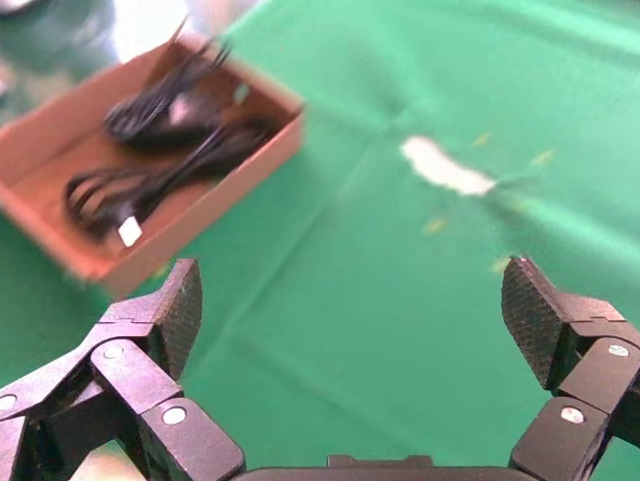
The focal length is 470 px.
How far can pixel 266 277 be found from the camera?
0.407 metres

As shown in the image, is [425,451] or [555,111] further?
[555,111]

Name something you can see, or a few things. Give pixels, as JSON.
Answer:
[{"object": "mouse", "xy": [173, 112]}, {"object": "cord", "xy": [134, 194]}, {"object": "box", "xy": [227, 182]}]

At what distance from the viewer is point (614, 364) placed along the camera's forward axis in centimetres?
9.8

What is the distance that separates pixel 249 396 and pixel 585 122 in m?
0.453

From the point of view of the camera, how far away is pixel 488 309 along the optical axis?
39.7cm

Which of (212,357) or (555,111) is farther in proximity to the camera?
(555,111)

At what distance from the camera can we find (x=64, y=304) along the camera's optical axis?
39.1cm

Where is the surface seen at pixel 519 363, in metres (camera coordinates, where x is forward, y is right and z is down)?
(0.374, 0.161, 0.099)

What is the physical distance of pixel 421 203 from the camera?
452 mm

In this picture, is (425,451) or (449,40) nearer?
(425,451)

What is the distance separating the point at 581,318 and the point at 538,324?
0.54 inches

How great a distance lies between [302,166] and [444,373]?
23.6cm

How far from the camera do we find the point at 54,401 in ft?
0.312

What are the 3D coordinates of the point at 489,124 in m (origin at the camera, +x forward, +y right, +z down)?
(0.508, 0.184, -0.125)

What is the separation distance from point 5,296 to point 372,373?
12.30 inches

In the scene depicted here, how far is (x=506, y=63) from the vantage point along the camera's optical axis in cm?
56.1

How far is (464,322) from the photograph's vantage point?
391 millimetres
